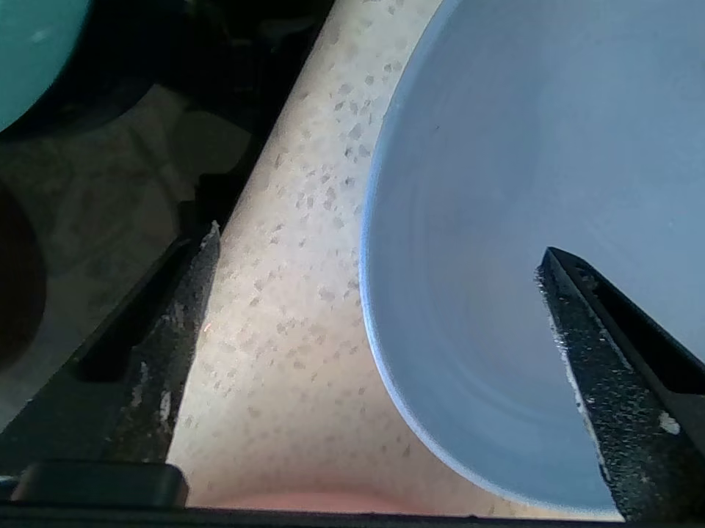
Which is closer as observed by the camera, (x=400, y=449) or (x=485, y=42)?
(x=485, y=42)

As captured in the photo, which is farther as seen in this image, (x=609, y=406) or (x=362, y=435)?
(x=362, y=435)

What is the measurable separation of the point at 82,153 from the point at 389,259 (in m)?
0.094

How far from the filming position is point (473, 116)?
141mm

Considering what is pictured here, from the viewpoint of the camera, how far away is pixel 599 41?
14.0 cm

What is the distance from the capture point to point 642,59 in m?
0.143

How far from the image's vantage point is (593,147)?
0.498 feet

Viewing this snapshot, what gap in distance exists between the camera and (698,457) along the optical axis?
6.7 centimetres

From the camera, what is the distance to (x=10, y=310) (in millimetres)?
143

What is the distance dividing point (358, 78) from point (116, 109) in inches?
2.70

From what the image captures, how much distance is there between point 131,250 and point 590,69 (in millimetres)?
148

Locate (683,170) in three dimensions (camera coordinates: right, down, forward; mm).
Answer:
(107, -30, 158)

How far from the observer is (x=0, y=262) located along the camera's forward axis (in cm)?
13.8

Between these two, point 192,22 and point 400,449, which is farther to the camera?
point 400,449

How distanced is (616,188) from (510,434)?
3.61 inches

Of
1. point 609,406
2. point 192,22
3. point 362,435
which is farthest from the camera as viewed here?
point 362,435

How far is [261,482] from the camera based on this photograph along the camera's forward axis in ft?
0.575

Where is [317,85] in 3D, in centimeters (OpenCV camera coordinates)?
(-1.0, -5.1, 13.6)

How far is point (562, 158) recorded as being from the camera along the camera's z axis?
15.2cm

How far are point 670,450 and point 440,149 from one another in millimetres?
95

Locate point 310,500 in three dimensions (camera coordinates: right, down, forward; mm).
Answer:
(-16, 91, 181)

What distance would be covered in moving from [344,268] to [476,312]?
4.9 cm

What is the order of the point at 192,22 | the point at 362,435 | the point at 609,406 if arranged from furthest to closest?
1. the point at 362,435
2. the point at 192,22
3. the point at 609,406
